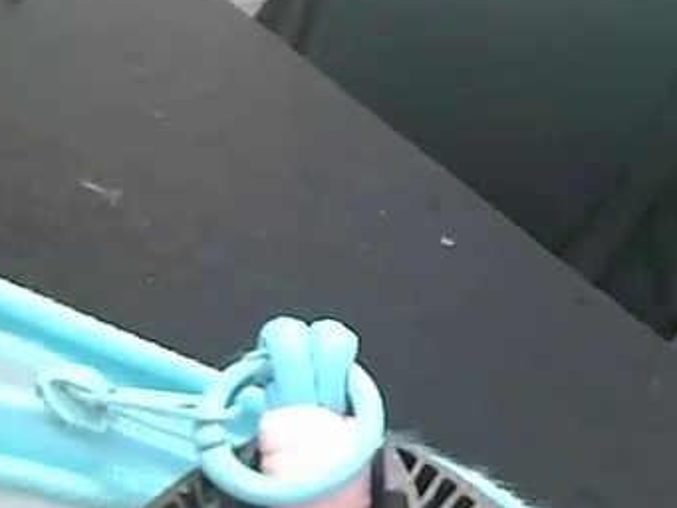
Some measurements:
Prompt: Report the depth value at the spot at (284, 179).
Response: 464 millimeters

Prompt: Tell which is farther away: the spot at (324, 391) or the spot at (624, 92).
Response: the spot at (624, 92)

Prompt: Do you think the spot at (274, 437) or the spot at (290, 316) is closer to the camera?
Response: the spot at (274, 437)

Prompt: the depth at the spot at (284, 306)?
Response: 403 millimeters

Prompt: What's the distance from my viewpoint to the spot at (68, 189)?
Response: 424 millimeters

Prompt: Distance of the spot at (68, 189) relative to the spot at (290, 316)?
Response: 119 millimeters

